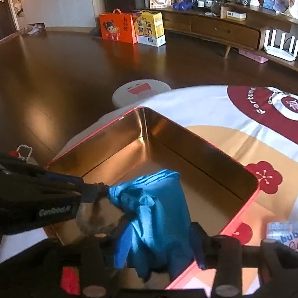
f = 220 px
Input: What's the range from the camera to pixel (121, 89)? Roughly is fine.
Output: 41 inches
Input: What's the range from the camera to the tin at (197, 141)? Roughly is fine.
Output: 10 inches
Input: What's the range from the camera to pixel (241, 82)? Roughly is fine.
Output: 54 inches
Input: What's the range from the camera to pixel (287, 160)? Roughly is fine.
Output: 11 inches
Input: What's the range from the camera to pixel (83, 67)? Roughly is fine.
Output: 71 inches
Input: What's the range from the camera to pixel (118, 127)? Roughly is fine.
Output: 11 inches
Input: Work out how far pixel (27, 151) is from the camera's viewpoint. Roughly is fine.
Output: 29 inches
